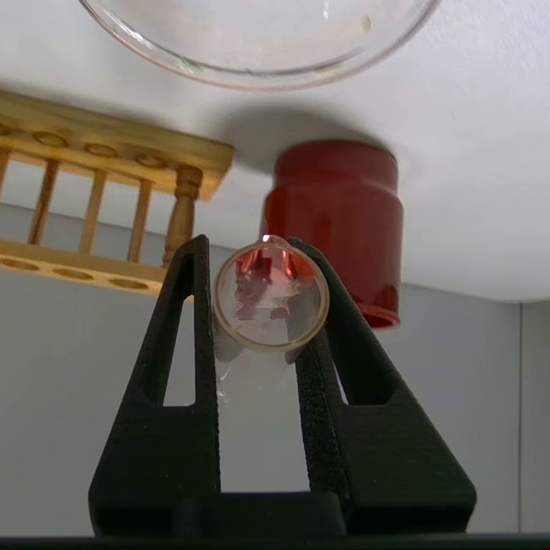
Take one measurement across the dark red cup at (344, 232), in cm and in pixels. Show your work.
Actual size ≈ 7.3 cm
Endpoints: (261, 230), (402, 235)
Size in pixels = √((402 − 261)² + (235 − 230)²) = 141 px
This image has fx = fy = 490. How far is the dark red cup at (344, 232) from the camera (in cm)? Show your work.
Depth = focal length × actual size ÷ size in pixels = 490 × 7.3 ÷ 141 = 25.4 cm
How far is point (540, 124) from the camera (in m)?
0.217
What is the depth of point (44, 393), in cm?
43.0
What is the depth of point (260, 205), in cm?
36.7
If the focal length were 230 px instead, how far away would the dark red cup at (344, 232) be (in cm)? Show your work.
Depth = focal length × actual size ÷ size in pixels = 230 × 7.3 ÷ 141 = 11.9 cm
